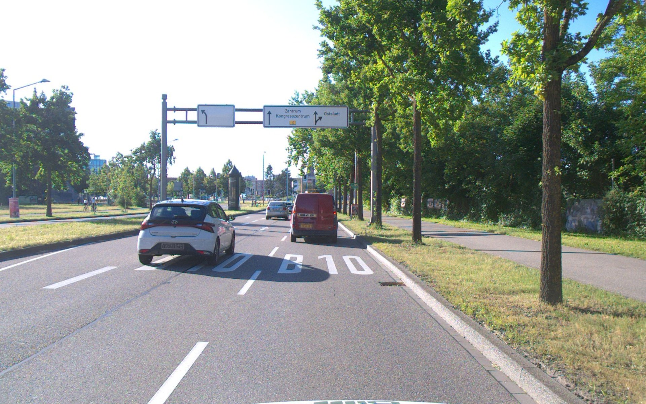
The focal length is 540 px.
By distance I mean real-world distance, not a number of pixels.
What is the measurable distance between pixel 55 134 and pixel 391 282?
4307cm

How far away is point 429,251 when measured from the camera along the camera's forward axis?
14.5 m

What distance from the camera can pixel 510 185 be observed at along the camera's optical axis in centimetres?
3289

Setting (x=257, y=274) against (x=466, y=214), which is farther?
(x=466, y=214)

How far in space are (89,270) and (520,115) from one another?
958 inches

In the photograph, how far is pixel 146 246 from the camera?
1129 cm

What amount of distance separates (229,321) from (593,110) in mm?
26141

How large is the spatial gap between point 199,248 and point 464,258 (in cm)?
627

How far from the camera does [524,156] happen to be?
95.0 ft

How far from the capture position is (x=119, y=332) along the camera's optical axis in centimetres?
608

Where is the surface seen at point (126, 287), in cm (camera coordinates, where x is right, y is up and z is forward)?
(-339, -141, 910)

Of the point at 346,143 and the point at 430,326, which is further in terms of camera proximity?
the point at 346,143

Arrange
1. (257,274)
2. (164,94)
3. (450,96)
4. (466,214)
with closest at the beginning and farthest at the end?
(257,274) < (450,96) < (164,94) < (466,214)

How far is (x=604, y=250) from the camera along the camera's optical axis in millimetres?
14227

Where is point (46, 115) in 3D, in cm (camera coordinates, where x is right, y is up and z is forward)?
(-2346, 658, 4521)

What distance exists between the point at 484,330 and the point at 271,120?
88.1 ft

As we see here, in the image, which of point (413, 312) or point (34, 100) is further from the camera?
point (34, 100)

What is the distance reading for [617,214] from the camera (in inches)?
992

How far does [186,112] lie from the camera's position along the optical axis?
31843 millimetres

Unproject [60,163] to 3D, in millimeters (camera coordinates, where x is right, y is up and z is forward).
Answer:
(-24297, 3091, 49260)

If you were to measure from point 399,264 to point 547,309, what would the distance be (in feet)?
16.5

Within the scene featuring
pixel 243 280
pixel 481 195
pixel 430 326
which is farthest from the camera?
pixel 481 195

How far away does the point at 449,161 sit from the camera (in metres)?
35.7
